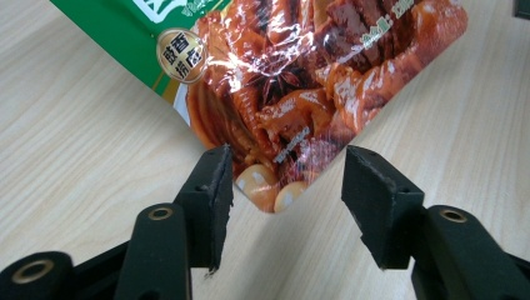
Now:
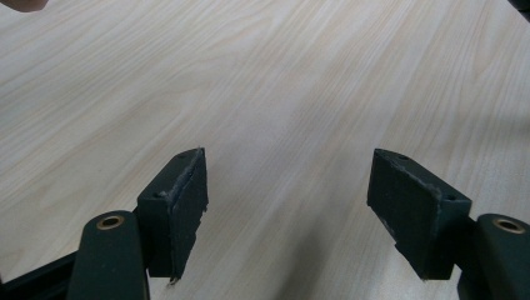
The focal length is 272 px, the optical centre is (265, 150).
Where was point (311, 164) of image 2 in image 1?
out of view
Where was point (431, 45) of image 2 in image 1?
[453, 147]
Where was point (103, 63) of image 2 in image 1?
[0, 183]
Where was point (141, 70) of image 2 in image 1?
[54, 197]
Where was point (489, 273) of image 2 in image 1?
on the gripper
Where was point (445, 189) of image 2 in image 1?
on the gripper
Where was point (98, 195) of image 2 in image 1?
out of view
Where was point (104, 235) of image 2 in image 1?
on the gripper
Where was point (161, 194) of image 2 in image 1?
on the gripper
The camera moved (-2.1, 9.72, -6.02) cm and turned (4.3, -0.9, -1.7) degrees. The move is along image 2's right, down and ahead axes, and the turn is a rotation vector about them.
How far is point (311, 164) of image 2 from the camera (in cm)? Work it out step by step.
Same point in image 1: out of view, so can't triangulate
Depth ≈ 16.1 cm
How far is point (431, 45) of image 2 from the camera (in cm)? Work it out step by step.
Same point in image 1: (453, 147)
Lens distortion: small
Without the rotation = (453, 147) rotated by (-4.3, 0.9, 1.7) degrees = (460, 173)
Shift in y = 173 − 45 = 128 px
Pixels from centre = 173 − 150 = 23 px
Depth = (focal length × move down − pixels from centre × move ahead) / shift = (272 × 9.72 − 23 × (-6.02)) / 128 = (2643.84 − (-138.46)) / 128 = 2782.3 / 128 = 21.7 cm
